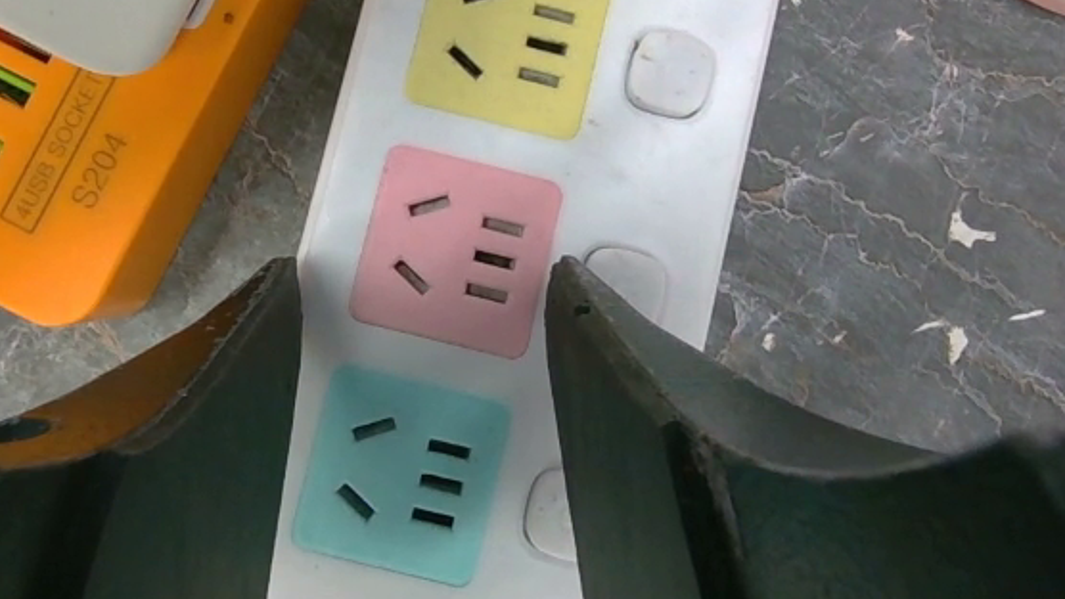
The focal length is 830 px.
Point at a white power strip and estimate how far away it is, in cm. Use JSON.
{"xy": [575, 0], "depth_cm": 15.8}
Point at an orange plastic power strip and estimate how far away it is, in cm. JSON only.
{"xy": [45, 177], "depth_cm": 15.3}
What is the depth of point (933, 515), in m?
0.04
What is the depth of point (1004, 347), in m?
0.18
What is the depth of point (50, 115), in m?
0.15
